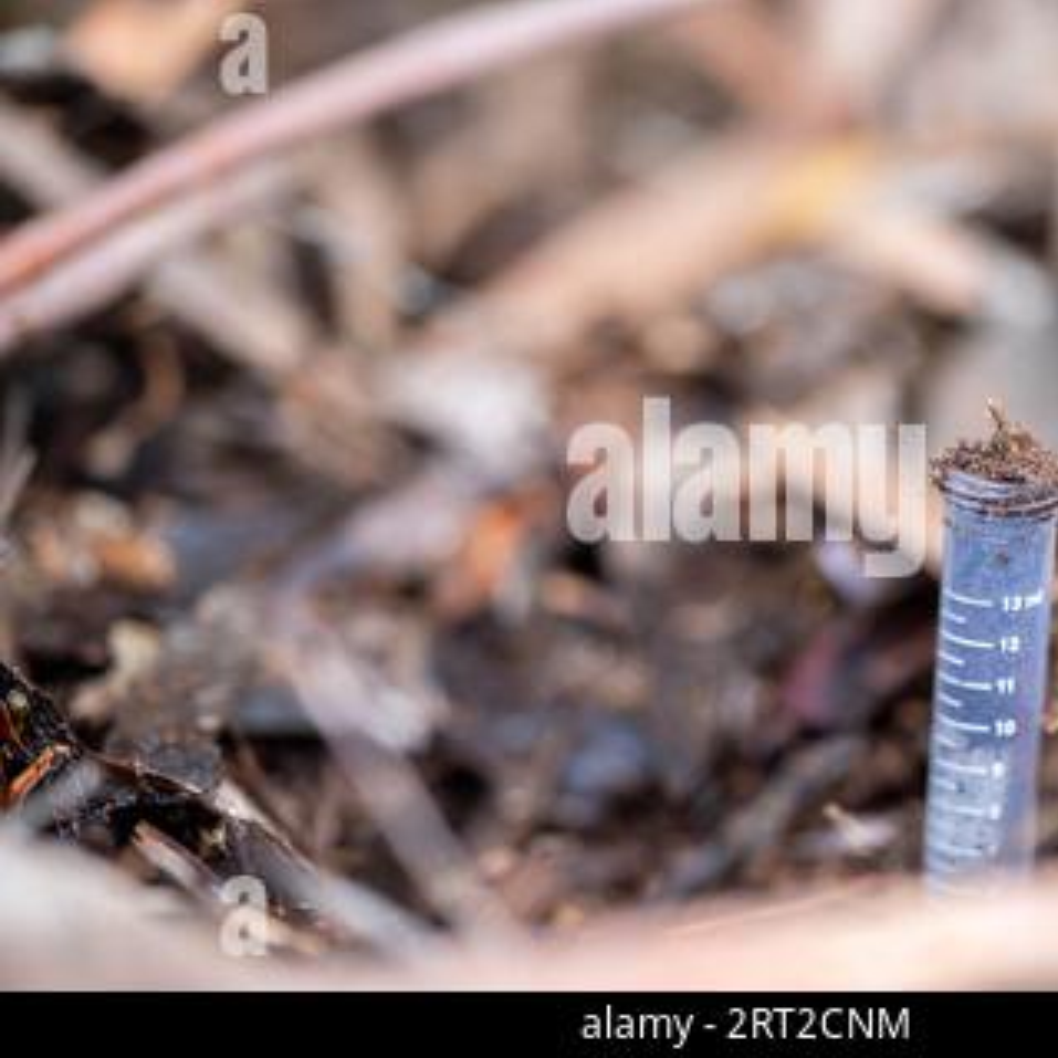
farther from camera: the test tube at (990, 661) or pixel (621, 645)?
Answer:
pixel (621, 645)
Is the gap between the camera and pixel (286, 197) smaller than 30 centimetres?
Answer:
no
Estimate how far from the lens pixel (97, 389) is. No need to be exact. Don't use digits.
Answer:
fifty-nine centimetres
